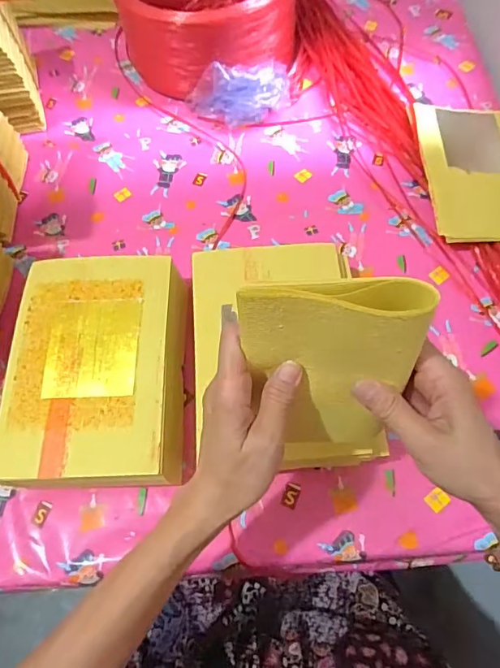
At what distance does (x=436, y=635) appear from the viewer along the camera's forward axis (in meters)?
0.999

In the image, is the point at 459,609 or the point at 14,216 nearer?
the point at 14,216

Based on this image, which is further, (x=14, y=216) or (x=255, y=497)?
(x=14, y=216)

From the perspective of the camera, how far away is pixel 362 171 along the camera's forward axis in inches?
24.66

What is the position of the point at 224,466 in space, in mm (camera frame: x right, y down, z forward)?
(-16, 82, 283)

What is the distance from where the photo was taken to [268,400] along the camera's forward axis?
0.981 ft

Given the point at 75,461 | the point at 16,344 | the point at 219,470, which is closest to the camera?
the point at 219,470

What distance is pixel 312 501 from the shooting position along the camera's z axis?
45.3 centimetres

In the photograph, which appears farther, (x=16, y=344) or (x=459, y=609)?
(x=459, y=609)

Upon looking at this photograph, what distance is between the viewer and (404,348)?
269 millimetres

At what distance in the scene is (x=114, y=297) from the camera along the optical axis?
47.8 centimetres

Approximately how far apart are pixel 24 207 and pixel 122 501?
0.413 m

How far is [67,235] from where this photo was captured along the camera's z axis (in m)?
0.603

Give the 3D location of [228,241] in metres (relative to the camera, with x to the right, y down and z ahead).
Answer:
(-0.028, -0.118, 0.586)

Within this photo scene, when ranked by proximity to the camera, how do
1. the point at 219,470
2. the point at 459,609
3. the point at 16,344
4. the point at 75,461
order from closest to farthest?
the point at 219,470
the point at 75,461
the point at 16,344
the point at 459,609

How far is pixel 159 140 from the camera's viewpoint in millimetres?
663

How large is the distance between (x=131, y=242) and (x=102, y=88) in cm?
30.2

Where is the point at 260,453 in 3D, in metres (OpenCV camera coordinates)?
(0.006, 0.073, 0.280)

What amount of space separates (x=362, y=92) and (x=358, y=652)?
0.695m

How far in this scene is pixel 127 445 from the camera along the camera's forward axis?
0.418 m

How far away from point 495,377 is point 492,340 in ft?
0.140

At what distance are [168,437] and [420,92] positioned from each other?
61.5cm

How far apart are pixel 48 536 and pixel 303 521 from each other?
0.248 metres
